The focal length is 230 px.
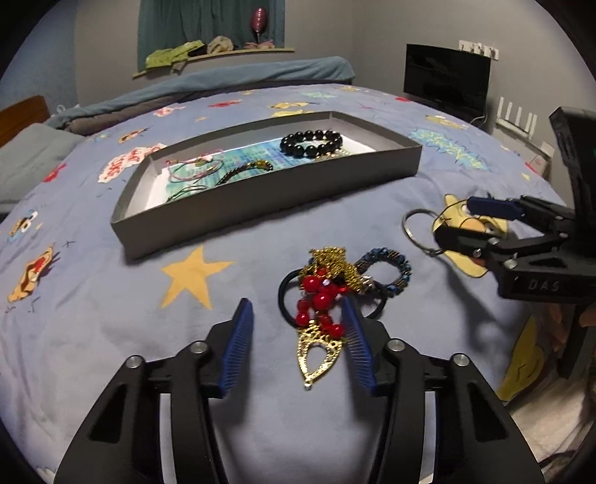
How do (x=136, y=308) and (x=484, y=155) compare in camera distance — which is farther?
(x=484, y=155)

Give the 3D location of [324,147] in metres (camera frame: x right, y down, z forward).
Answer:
(0.032, -0.119, 0.257)

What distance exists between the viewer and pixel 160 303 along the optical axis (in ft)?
0.407

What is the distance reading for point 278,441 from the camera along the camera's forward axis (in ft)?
0.264

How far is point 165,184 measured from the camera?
0.239m

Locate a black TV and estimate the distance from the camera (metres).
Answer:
[447, 81], 0.966 metres

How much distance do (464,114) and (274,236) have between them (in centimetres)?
157.9

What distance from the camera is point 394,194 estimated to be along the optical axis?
0.190 meters

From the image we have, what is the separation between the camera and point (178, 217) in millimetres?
144

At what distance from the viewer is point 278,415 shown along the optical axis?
91 mm

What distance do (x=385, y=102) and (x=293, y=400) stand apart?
2.774 feet

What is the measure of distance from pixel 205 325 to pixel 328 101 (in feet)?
2.266

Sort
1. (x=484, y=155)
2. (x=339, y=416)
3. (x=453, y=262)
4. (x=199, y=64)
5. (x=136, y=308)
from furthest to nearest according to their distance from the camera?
1. (x=199, y=64)
2. (x=484, y=155)
3. (x=453, y=262)
4. (x=136, y=308)
5. (x=339, y=416)

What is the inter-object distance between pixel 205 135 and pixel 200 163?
4.5 cm

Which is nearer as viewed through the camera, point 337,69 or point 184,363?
point 184,363

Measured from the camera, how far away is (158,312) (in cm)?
12.0

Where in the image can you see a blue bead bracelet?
(389, 268)

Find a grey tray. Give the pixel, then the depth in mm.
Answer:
(268,193), 163 mm

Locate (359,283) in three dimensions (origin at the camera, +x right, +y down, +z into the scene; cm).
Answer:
(3.5, 2.1, 12.6)

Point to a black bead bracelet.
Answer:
[310, 143]

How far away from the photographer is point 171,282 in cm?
13.5
